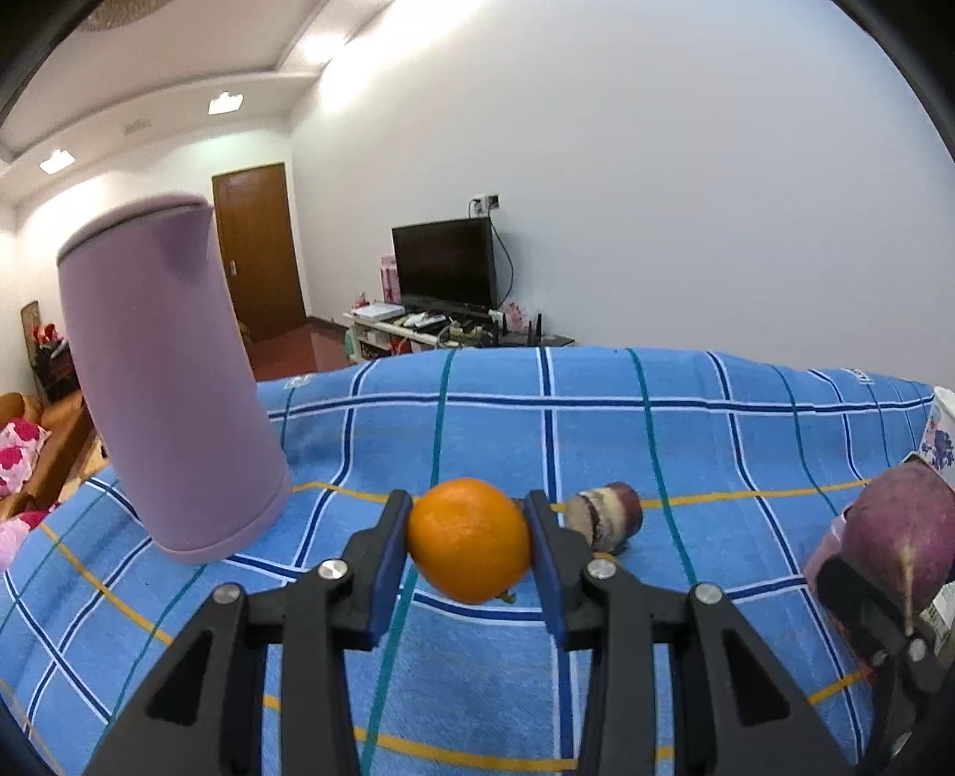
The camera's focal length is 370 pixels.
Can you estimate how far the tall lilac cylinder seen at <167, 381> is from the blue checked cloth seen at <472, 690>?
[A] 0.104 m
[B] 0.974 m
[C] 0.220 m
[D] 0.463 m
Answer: [C]
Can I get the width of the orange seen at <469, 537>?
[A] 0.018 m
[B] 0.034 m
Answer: [B]
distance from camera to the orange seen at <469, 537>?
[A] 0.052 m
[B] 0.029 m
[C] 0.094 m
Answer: [C]
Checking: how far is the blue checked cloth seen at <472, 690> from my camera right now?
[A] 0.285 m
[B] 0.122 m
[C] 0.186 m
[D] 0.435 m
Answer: [B]
